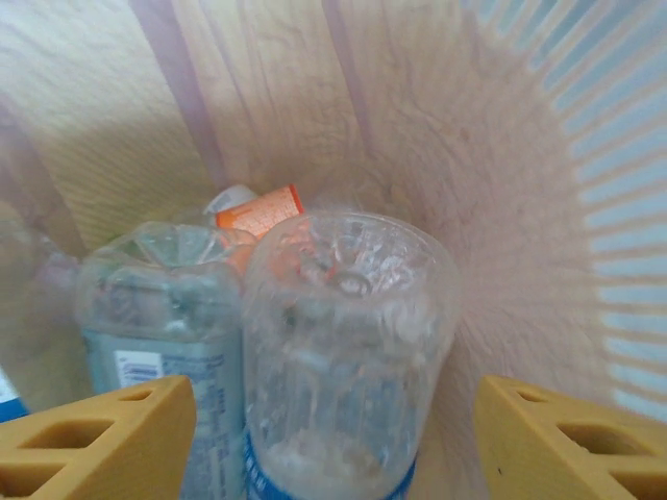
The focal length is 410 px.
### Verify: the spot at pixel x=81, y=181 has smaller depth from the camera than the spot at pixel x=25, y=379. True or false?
false

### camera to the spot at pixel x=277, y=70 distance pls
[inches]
6.5

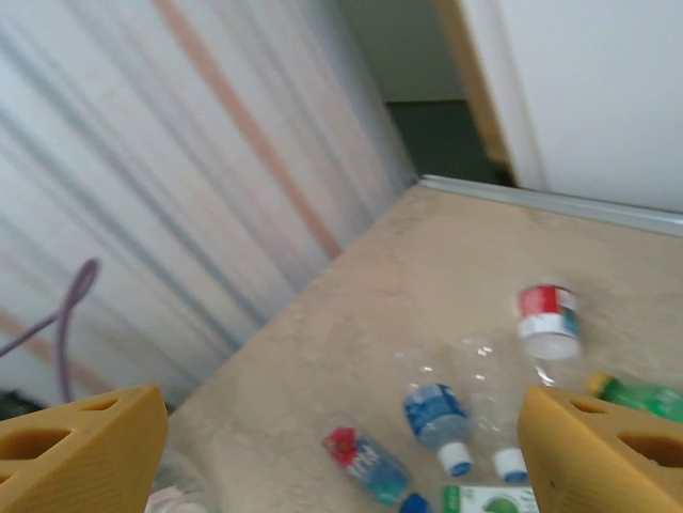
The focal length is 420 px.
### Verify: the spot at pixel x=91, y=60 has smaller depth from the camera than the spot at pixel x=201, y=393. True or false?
true

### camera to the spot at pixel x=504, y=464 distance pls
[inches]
15.9

